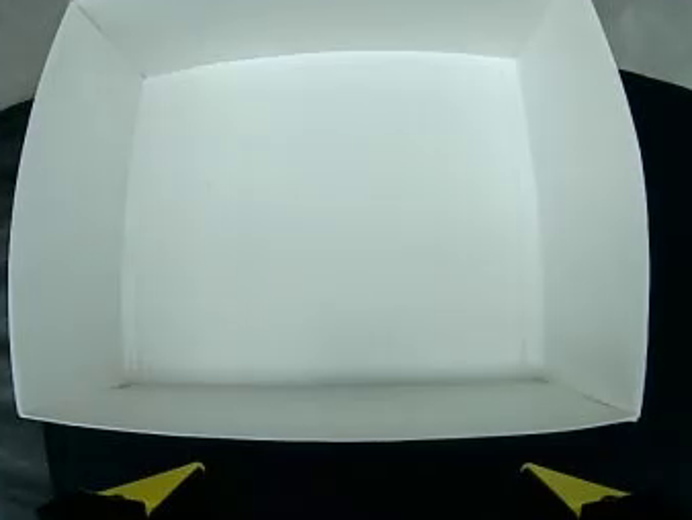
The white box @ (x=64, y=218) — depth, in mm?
about 271 mm
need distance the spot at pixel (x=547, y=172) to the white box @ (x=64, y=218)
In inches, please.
about 15.0 in
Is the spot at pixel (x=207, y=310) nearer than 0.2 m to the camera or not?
no
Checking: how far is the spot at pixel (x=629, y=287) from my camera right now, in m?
about 0.211 m
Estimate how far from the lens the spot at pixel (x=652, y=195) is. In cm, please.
about 34.9 cm
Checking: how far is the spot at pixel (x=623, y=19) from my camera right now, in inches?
about 12.6 in
